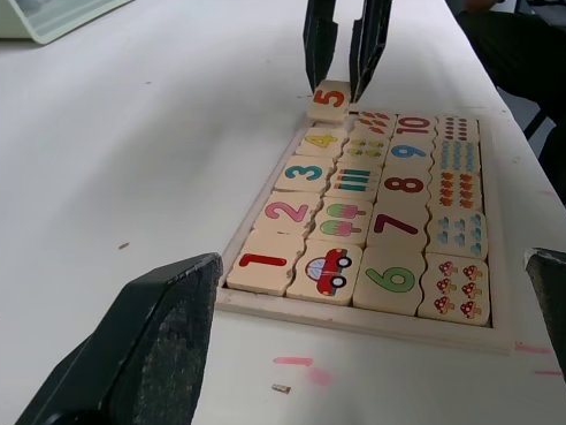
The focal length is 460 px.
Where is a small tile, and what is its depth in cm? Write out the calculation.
Location: (326, 272)
Opposite edges: (296, 267), (355, 277)
Size in the image = sqrt((355 - 296)^2 + (277 - 267)^2) = 60 px
Physical size: about 2.7 cm
Distance from the camera = focal length * physical size / size in the image = 460 * 2.7 / 60 = 20.7 cm
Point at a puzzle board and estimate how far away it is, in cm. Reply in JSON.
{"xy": [369, 234], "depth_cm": 21.9}
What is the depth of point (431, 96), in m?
0.36
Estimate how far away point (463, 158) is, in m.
0.28
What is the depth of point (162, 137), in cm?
31.6
